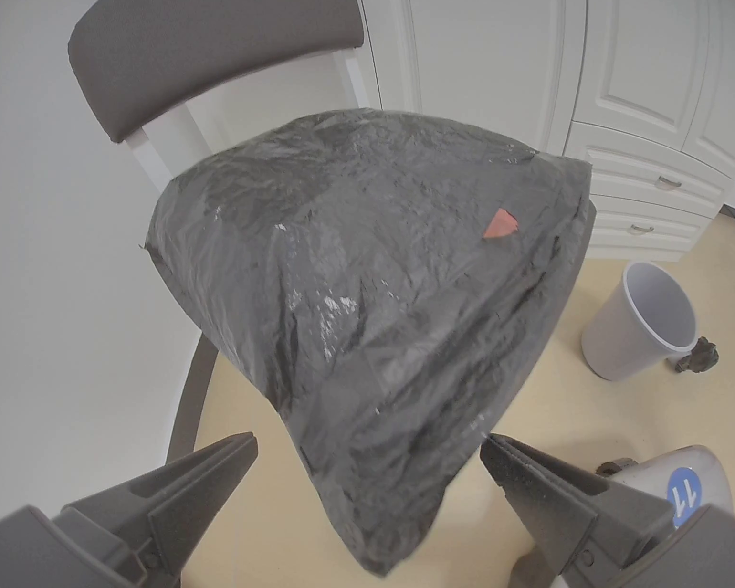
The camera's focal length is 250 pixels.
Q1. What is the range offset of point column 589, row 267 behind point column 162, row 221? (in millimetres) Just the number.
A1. 462

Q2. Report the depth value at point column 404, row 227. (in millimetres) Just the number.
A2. 185

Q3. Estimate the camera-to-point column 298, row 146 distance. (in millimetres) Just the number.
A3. 247

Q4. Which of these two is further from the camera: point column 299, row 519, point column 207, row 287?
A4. point column 299, row 519

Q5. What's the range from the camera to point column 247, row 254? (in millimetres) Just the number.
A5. 153

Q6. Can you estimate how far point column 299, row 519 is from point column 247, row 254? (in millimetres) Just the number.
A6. 597

